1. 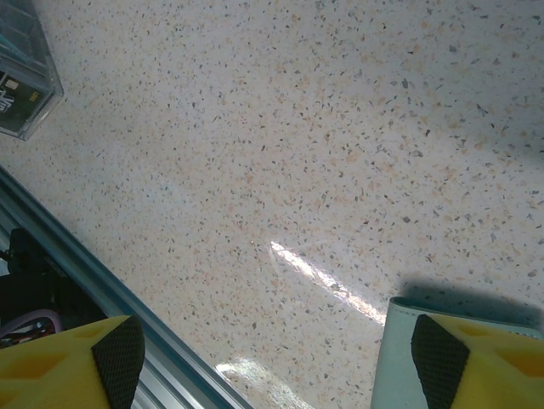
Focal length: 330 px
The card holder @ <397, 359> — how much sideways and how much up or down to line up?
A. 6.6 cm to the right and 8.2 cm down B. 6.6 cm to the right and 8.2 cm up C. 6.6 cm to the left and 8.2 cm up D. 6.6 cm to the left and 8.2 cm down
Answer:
A.
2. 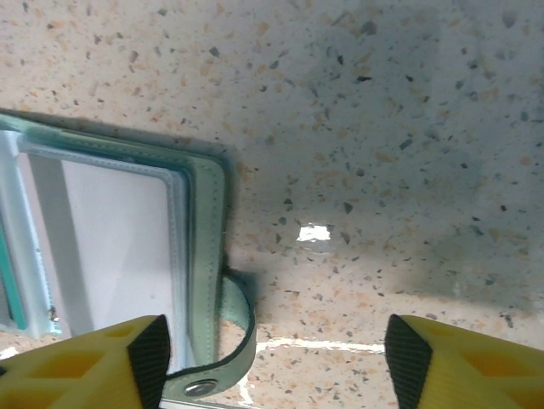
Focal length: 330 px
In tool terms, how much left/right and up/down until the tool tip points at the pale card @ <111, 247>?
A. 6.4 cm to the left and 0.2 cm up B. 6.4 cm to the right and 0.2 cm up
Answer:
A.
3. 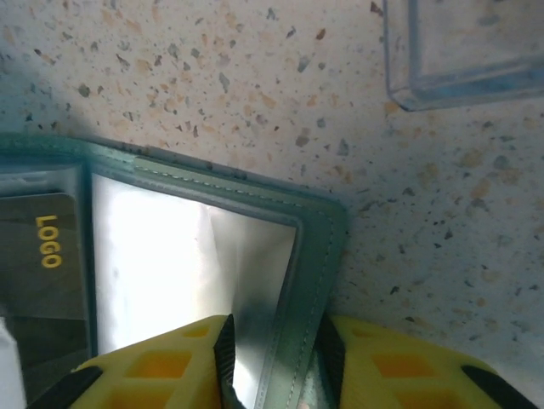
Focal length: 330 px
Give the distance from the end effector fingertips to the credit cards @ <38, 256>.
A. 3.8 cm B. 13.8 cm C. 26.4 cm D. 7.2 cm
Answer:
D.
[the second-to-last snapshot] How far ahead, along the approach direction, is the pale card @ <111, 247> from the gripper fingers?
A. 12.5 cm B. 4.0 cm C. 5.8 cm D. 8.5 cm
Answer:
B.
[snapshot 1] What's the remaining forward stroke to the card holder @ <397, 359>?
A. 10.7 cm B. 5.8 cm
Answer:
B.
